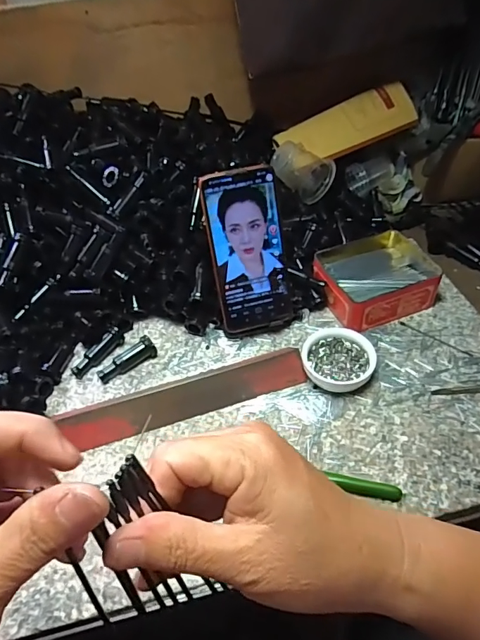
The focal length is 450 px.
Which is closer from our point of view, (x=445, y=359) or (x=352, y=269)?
(x=445, y=359)

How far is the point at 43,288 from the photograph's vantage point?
1.720 ft

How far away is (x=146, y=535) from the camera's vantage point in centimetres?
17.4

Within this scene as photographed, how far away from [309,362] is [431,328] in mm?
160

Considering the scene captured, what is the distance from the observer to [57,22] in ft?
1.90

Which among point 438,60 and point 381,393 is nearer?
point 381,393

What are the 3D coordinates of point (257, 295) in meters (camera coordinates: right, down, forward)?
(0.019, -0.026, 0.492)

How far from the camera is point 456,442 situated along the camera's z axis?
415 millimetres

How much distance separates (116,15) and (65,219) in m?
0.29

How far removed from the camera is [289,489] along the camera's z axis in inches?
7.20

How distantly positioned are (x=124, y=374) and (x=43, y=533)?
0.34 metres

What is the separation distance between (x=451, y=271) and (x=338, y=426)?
32.4 centimetres

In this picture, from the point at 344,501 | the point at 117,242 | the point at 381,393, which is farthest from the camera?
the point at 117,242

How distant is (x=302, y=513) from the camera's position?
18.0 cm

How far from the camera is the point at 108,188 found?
20.87 inches

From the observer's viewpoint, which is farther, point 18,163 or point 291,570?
point 18,163

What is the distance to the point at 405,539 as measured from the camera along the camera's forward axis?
0.20m

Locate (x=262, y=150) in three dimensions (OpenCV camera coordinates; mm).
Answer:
(32, -245, 651)

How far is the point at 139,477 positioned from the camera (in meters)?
0.18

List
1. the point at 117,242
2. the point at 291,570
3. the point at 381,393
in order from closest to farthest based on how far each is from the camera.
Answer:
1. the point at 291,570
2. the point at 381,393
3. the point at 117,242

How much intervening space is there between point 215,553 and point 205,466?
33 mm

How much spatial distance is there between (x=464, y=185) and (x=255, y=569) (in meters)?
0.70

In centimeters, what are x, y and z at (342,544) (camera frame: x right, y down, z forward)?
(4.1, 9.1, 18.3)
